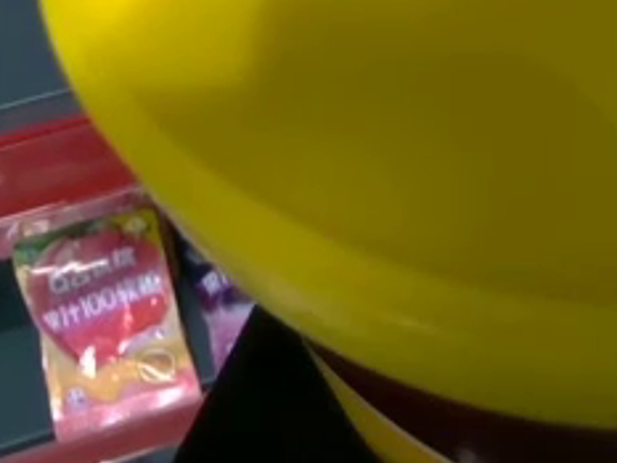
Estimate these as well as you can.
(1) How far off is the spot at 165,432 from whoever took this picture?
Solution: approx. 72.9cm
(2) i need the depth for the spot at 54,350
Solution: approx. 74.0cm
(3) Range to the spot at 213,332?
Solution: approx. 73.6cm
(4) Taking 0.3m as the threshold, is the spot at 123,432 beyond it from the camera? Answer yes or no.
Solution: yes
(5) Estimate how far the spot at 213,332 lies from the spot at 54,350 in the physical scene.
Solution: approx. 12.0cm
